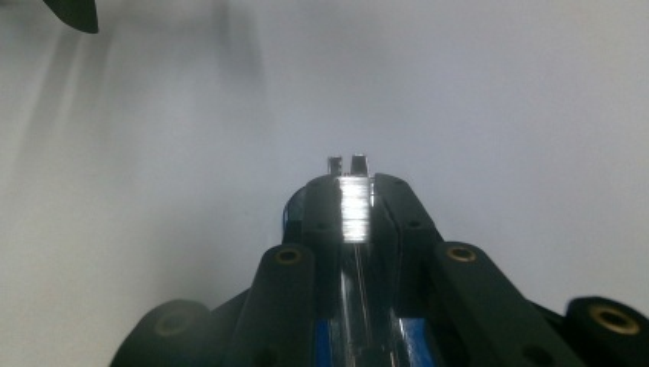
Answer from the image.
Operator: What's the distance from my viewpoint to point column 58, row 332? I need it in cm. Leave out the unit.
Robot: 13.5
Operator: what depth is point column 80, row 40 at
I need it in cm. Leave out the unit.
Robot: 23.7
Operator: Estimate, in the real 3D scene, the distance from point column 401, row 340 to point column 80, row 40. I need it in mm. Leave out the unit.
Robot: 287
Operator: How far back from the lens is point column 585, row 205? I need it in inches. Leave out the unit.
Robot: 6.0
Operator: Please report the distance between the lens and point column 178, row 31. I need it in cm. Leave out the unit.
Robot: 23.7
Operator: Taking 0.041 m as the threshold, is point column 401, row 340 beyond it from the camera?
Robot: Yes.
